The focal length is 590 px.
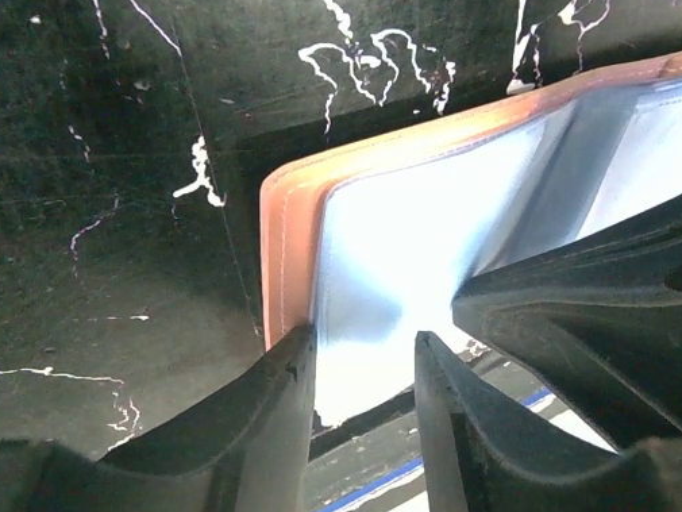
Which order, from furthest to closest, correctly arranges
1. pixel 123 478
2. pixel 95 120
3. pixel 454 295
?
pixel 454 295
pixel 95 120
pixel 123 478

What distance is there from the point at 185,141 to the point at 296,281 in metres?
0.043

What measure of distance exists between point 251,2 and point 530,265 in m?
0.097

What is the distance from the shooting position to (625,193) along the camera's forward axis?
0.535 feet

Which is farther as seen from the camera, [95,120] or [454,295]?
[454,295]

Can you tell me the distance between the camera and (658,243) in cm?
11.6

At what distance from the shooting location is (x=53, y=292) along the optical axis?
10.6 centimetres

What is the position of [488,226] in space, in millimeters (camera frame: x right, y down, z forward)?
(37, -7, 146)

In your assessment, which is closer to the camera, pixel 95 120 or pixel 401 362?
pixel 95 120

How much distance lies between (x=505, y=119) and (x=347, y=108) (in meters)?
0.037

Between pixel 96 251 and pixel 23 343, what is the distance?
25 millimetres

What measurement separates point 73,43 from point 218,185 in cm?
3.4

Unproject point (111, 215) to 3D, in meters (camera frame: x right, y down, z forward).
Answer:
(-0.038, -0.007, 0.099)

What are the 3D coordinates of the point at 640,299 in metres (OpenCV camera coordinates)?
(0.058, 0.008, 0.109)

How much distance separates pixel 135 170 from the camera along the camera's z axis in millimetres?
96

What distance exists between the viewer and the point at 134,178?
97 mm

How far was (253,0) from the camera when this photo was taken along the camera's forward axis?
0.084 metres

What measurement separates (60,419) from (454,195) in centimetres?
10.2

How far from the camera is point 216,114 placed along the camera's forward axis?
0.095 m

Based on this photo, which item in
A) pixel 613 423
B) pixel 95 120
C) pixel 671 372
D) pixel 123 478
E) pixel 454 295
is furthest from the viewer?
pixel 454 295

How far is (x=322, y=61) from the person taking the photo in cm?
9.7

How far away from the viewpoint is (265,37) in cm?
8.9

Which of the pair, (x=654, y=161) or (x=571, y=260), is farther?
(x=654, y=161)
